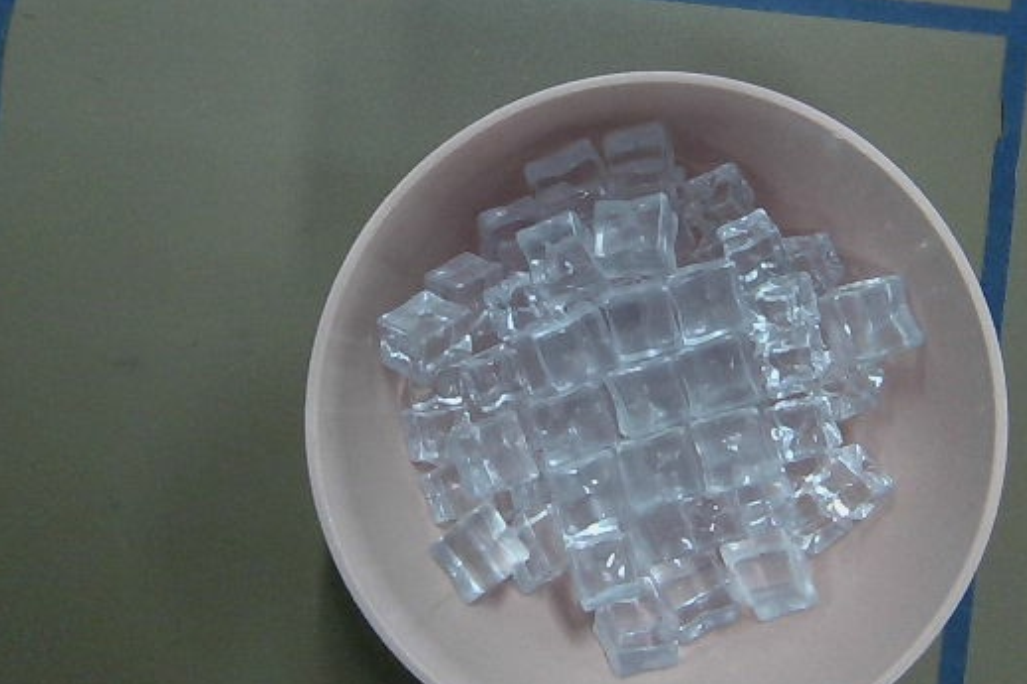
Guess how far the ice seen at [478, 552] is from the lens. ~31 centimetres.
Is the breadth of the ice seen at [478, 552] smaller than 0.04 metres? Yes.
